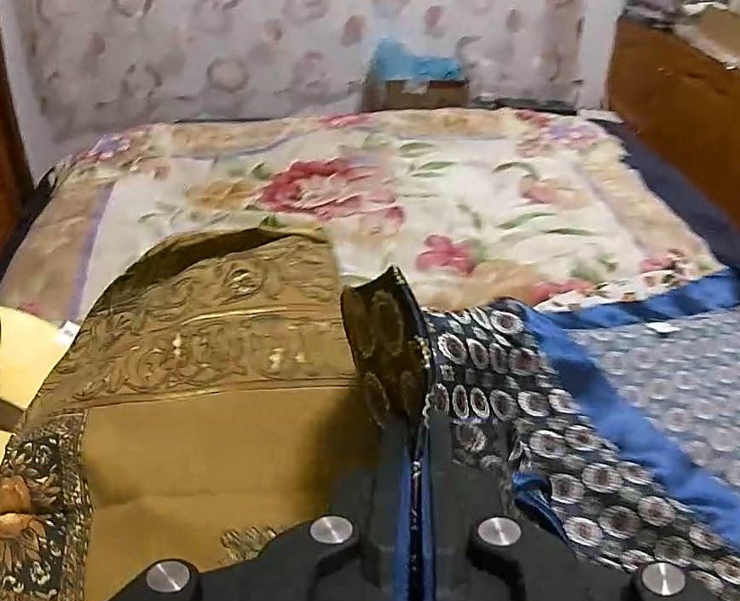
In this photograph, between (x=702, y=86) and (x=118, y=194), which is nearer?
(x=118, y=194)

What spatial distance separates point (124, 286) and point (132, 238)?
1.911 ft

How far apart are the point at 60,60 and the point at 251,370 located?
76.49 inches

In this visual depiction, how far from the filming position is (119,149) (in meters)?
1.041

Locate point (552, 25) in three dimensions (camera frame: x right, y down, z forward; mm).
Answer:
(685, -1067, 1745)

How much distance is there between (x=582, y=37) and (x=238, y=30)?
4.397ft

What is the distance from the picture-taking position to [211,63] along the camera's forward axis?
1675 mm

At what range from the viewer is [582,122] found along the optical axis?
1.285 meters

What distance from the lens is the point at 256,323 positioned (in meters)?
0.224

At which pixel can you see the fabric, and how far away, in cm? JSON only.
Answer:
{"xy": [388, 350], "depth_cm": 12.9}

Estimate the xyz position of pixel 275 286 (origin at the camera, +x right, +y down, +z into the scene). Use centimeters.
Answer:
(-4.4, -0.7, 24.1)

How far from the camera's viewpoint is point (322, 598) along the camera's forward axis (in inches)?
2.64

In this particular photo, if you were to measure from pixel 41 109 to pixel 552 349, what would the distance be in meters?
2.063

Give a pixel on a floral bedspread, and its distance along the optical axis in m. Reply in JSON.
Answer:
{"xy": [396, 188], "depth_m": 0.939}

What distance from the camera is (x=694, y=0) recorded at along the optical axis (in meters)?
1.419

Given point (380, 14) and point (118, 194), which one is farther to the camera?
point (380, 14)

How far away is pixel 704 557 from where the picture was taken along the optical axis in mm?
188

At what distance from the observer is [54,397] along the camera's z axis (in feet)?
0.666

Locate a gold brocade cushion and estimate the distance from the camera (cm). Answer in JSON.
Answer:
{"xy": [209, 410], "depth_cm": 19.2}

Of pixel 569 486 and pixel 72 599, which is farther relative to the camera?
pixel 569 486
